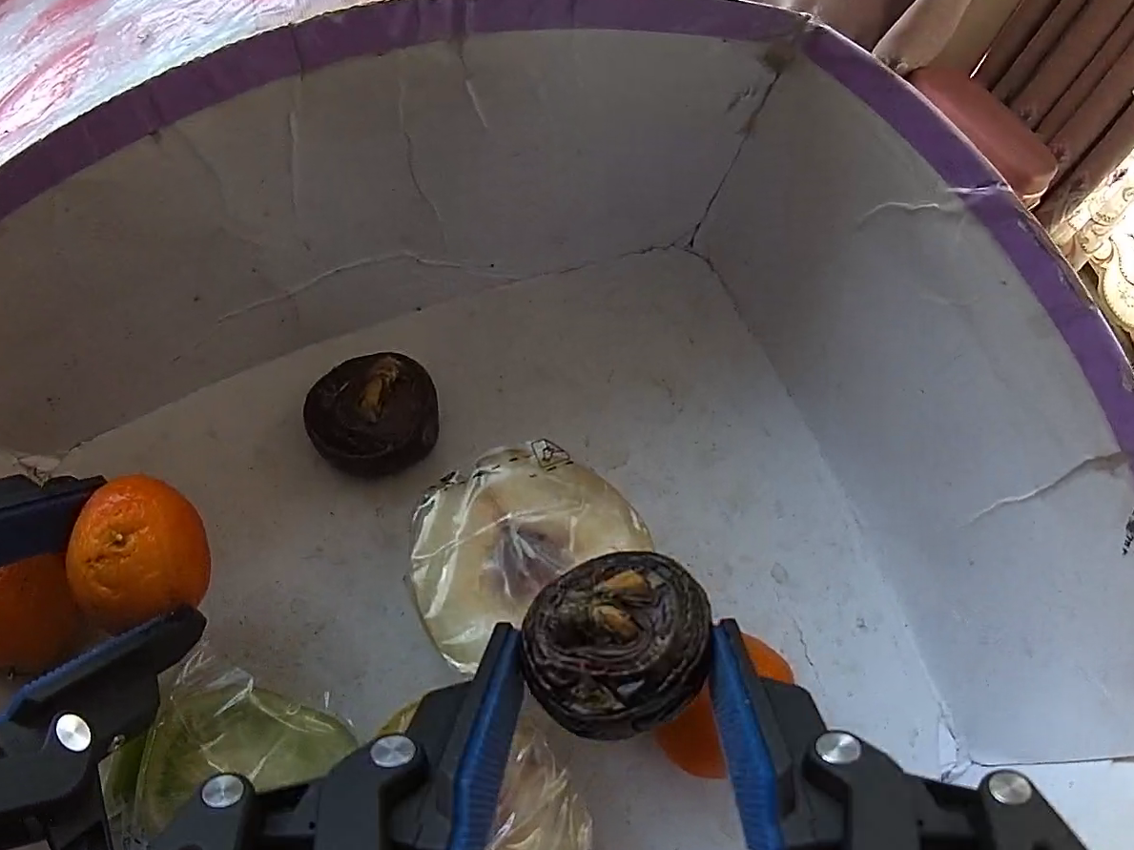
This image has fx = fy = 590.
With an aperture of 7 centimeters, is the gripper too narrow for the dark brown wrinkled round fruit @ 618,635?
1) No 2) Yes

1) No

From the camera's view, to reach the dark brown wrinkled round fruit @ 618,635, which way must the small orange fruit @ 135,562 travel horizontally?
1) right 2) left

1) right

